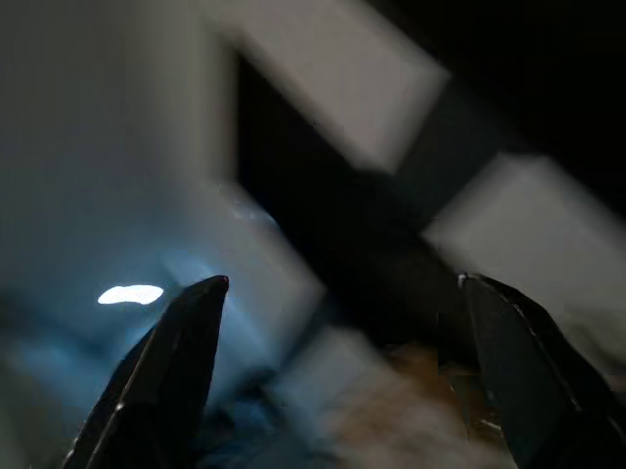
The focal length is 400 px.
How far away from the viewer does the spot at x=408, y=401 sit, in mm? 845 millimeters.
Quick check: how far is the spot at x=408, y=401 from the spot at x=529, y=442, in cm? 84.8 centimeters.
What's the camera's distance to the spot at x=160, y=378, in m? 0.070 meters.
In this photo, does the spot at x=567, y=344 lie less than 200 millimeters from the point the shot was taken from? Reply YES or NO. YES.
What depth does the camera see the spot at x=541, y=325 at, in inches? 3.2 inches.
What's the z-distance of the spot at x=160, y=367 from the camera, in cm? 7.3 centimeters.
